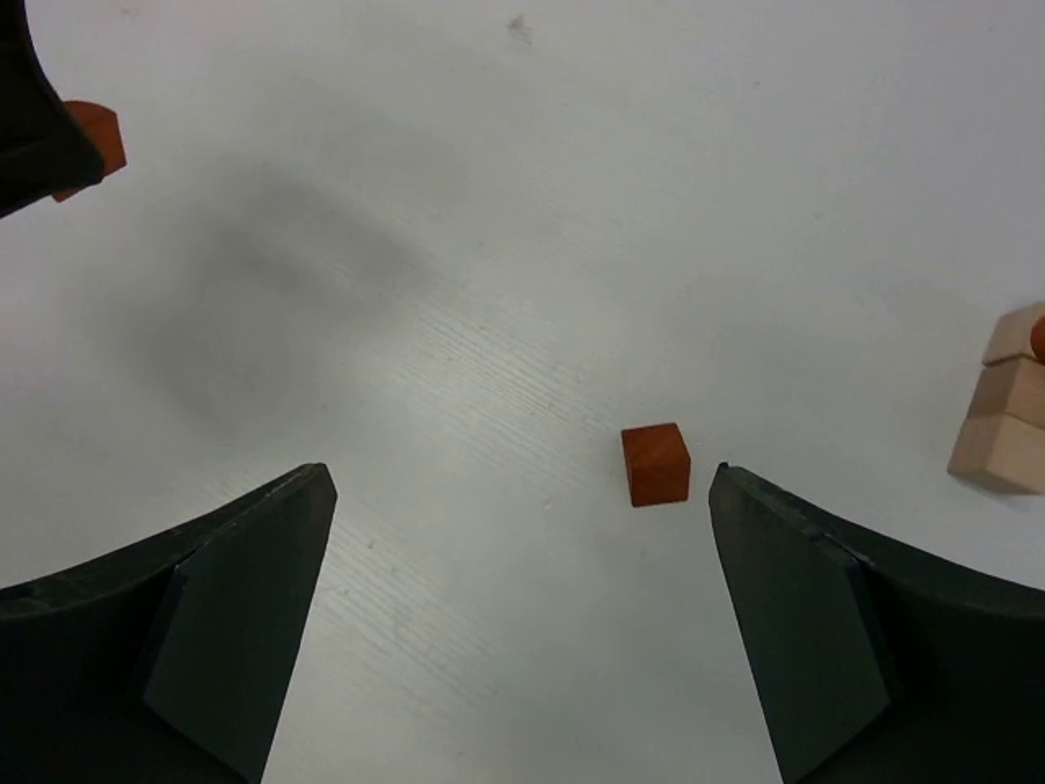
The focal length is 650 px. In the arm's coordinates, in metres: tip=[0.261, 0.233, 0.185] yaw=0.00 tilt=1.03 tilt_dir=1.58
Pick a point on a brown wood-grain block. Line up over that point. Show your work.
Brown wood-grain block: pixel (1009, 387)
Going straight down, the gripper lands at: (529, 491)
Gap right in the image: about 0.233 m
Gap up in the image: about 0.046 m
Image right, in the arm's axes = (cos(yaw), sin(yaw)) = (cos(0.00), sin(0.00)) = (1.000, 0.000)
Image up, in the arm's axes = (-sin(yaw), cos(yaw)) = (0.000, 1.000)
Move = gap right * image right + gap up * image up = 0.233 * (1.000, 0.000) + 0.046 * (0.000, 1.000) = (0.233, 0.046) m
Target = tip + move = (0.261, 0.233) + (0.233, 0.046) = (0.494, 0.279) m
Distance to move = sqrt(0.233^2 + 0.046^2) = 0.237 m
Lined up already (within 0.02 m)? 0.237 >= 0.02, so no
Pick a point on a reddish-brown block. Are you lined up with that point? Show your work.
Reddish-brown block: pixel (655, 449)
Going straight down, the gripper lands at: (529, 491)
Gap right in the image: about 0.063 m
Gap up in the image: about 0.019 m
Image right, in the arm's axes = (cos(yaw), sin(yaw)) = (cos(0.00), sin(0.00)) = (1.000, 0.000)
Image up, in the arm's axes = (-sin(yaw), cos(yaw)) = (0.000, 1.000)
Move = gap right * image right + gap up * image up = 0.063 * (1.000, 0.000) + 0.019 * (0.000, 1.000) = (0.063, 0.019) m
Target = tip + move = (0.261, 0.233) + (0.063, 0.019) = (0.324, 0.252) m
Distance to move = sqrt(0.063^2 + 0.019^2) = 0.066 m
Lined up (within 0.02 m)? 0.066 >= 0.02, so no
